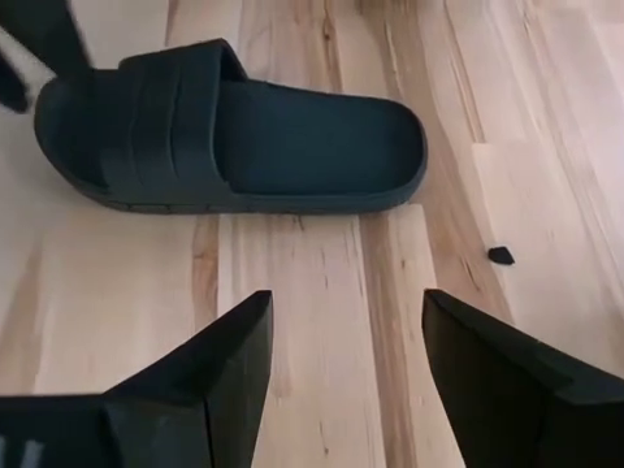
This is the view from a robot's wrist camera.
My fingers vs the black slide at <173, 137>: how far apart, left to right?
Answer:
Left 8.3 centimeters.
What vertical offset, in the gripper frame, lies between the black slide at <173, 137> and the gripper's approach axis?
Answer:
Up 2.6 centimeters.
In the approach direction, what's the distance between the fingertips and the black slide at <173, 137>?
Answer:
12.5 centimeters.
